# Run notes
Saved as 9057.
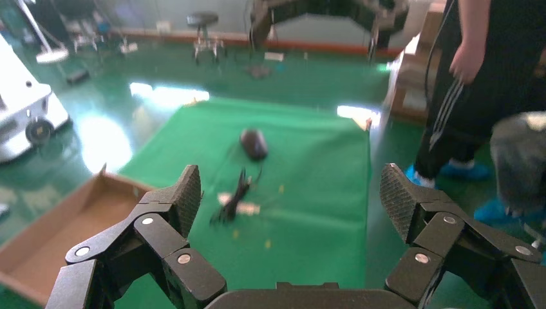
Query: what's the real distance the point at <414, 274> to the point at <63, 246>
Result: approximately 673 millimetres
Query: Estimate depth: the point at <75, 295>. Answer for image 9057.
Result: approximately 73 millimetres
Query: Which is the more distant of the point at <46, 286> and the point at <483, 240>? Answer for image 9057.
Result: the point at <46, 286>
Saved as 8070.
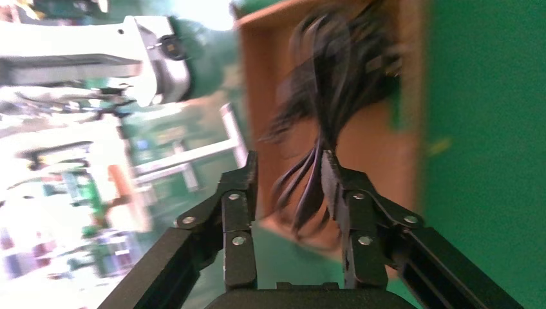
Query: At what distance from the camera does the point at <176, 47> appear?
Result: approximately 2355 millimetres
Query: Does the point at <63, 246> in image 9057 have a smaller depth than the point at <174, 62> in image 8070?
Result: yes
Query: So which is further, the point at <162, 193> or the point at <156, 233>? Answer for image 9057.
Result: the point at <162, 193>
